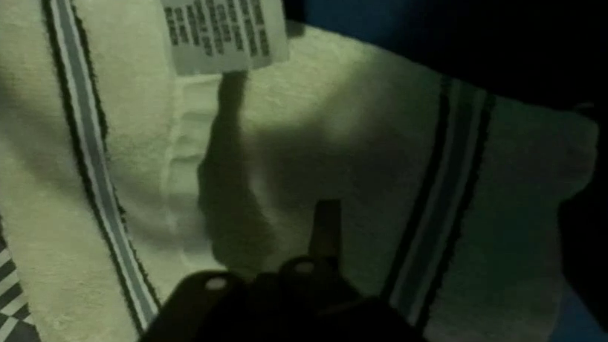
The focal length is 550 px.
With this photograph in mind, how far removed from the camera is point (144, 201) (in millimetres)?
174

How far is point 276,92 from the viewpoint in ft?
0.586

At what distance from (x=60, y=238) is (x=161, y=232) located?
0.036 m

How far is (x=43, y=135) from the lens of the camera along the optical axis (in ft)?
0.576

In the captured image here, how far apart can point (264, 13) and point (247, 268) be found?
0.271 ft

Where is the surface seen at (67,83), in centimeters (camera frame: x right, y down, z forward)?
(-7.0, -2.6, 16.9)

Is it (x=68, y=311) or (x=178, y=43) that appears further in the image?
(x=68, y=311)

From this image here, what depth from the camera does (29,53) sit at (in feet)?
0.554

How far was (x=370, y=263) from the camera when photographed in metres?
0.177

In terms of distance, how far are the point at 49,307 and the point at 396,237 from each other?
0.118m

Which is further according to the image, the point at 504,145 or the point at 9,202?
the point at 9,202

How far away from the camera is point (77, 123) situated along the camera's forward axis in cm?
17.2

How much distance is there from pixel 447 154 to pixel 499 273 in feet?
0.140

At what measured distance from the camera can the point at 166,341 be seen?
9.9 centimetres

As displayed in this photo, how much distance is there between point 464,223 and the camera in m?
0.171

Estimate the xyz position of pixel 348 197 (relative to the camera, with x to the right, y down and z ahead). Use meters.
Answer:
(0.015, 0.009, 0.179)

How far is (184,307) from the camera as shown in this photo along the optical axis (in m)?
0.108

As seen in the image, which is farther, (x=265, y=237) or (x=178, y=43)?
(x=265, y=237)

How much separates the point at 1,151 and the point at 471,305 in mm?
158

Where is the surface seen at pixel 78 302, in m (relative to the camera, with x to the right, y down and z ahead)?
(-0.074, 0.043, 0.189)

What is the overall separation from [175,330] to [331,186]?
0.290ft
